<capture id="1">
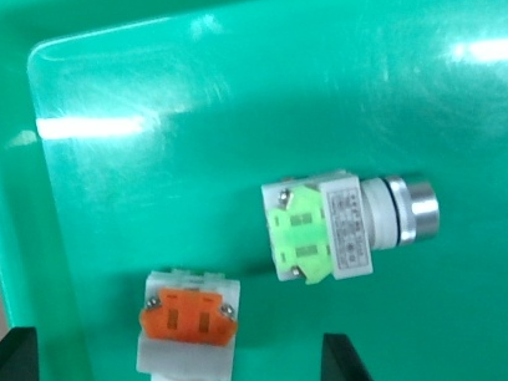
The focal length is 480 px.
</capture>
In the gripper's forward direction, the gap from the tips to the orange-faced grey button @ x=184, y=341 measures 0.017 m.
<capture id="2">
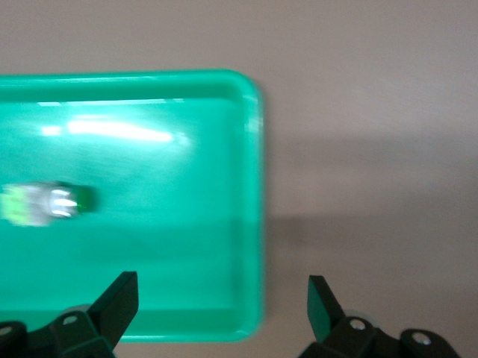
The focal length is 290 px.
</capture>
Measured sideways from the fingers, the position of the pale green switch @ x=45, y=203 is 0.163 m to the left.
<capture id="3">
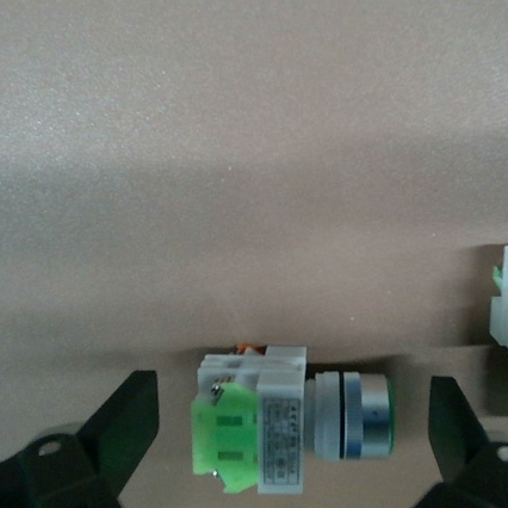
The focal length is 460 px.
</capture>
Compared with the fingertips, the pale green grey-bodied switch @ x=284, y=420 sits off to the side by 0.001 m to the left.
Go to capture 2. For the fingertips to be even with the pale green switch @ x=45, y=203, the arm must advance 0.093 m.
